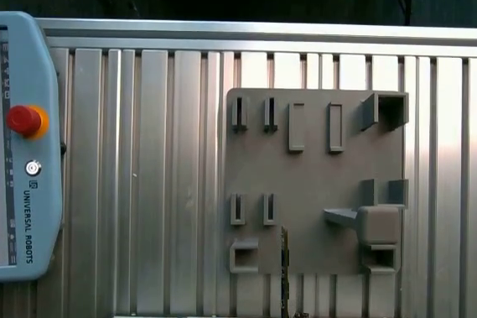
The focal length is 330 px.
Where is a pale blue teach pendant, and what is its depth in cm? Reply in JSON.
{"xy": [33, 225], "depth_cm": 35.6}
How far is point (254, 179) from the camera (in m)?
0.388
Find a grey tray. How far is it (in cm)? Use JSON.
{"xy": [315, 183], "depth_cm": 38.9}
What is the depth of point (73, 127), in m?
0.391
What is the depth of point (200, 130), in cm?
39.3
